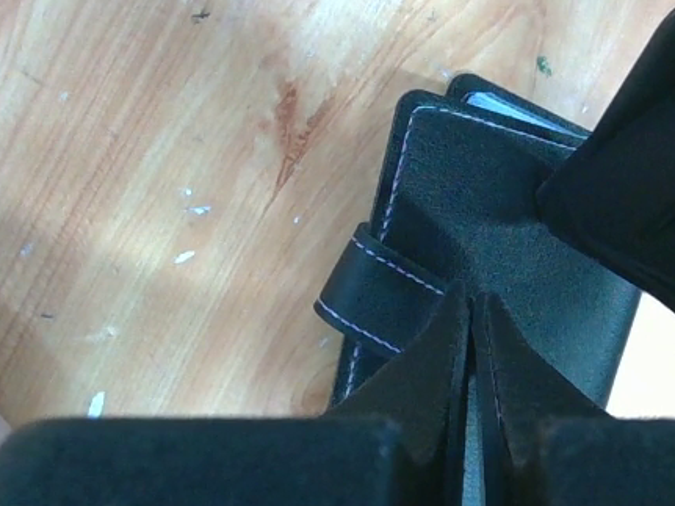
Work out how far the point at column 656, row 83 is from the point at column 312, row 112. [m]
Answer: About 0.08 m, straight-line.
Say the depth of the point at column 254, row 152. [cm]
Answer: Somewhere near 16 cm.
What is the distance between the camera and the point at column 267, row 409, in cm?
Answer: 17 cm from the camera.
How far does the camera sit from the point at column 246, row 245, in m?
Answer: Estimated at 0.16 m.
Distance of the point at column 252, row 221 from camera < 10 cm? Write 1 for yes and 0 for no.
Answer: 0
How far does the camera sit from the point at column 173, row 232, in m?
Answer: I'd say 0.16 m.
